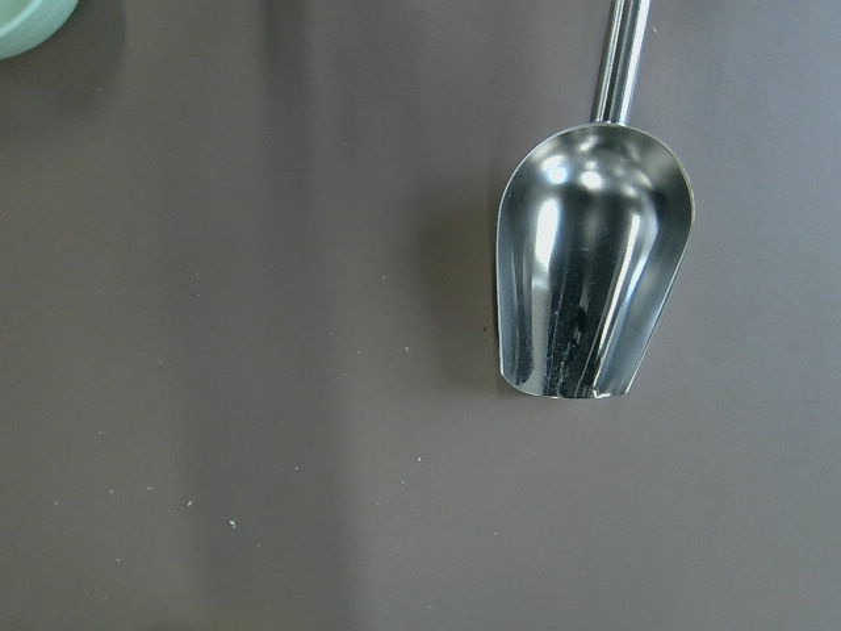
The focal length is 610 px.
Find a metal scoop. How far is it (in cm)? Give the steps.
Position in the image: (597, 213)
Opposite edges: (513, 172), (689, 231)
Apparent size = √((689 - 513)² + (231 - 172)²) = 186 px
True size ≈ 9.3 cm
Depth = focal length · true size / apparent size = 610 · 9.3 / 186 = 30.5 cm
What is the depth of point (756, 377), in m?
0.35
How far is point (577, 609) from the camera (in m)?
0.35
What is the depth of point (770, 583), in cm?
35.1
